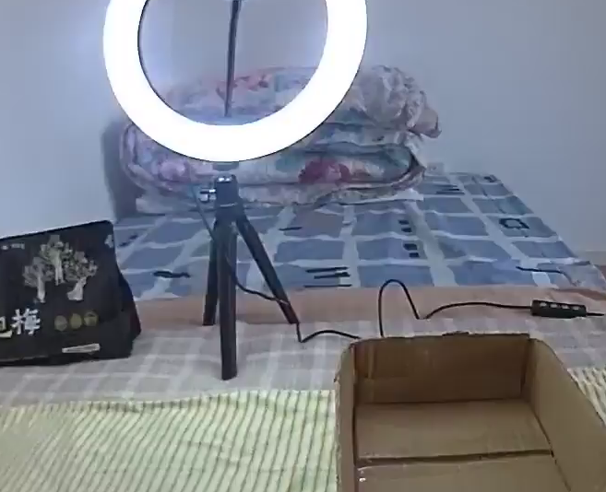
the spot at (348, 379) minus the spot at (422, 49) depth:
-124 centimetres
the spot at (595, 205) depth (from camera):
172 centimetres
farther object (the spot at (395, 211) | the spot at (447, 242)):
the spot at (395, 211)
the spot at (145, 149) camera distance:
130 centimetres
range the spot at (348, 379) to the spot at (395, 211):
82 centimetres
